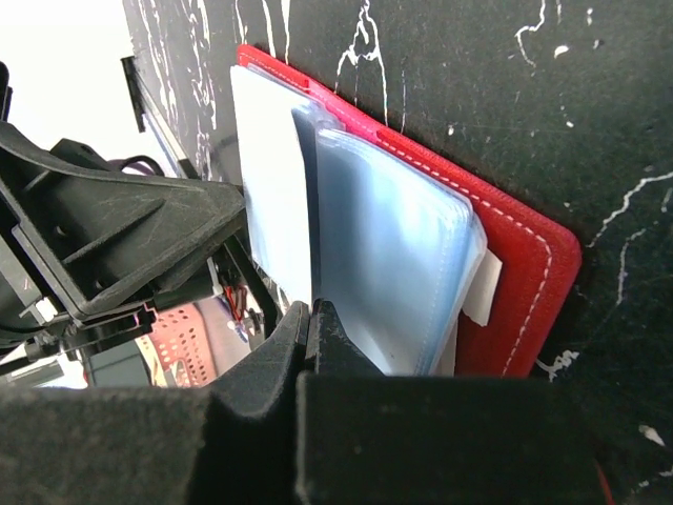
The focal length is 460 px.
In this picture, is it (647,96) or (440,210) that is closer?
(647,96)

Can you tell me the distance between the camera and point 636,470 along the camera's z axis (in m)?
0.082

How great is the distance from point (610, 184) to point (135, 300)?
212mm

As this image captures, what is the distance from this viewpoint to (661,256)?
67 millimetres

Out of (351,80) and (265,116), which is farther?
(265,116)

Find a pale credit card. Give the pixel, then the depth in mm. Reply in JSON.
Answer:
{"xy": [273, 189], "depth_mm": 169}

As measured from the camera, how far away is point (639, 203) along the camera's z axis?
6.8 centimetres

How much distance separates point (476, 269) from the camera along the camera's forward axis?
0.094 m

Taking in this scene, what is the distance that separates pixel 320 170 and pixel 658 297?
0.304 feet

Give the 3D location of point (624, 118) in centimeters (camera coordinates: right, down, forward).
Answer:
(4.2, -1.9, 6.6)

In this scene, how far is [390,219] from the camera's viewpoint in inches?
4.37

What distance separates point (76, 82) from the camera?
1.687 ft

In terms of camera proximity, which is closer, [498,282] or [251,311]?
[498,282]

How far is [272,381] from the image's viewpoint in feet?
0.260

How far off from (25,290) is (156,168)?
0.200 metres

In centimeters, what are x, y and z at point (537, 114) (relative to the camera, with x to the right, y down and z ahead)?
(3.5, -2.4, 7.8)

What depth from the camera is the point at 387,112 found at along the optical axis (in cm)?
11.6
